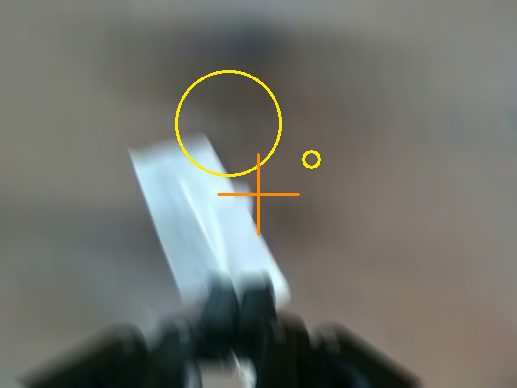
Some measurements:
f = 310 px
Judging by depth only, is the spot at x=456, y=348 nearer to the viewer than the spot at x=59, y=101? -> no
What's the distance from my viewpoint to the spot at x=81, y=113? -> 6.4 inches
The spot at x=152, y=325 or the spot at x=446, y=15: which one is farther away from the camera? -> the spot at x=152, y=325
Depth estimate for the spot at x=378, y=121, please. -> 6.8 inches
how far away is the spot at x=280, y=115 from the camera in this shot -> 6.6 inches
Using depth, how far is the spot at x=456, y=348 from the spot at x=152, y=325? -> 10.2 inches
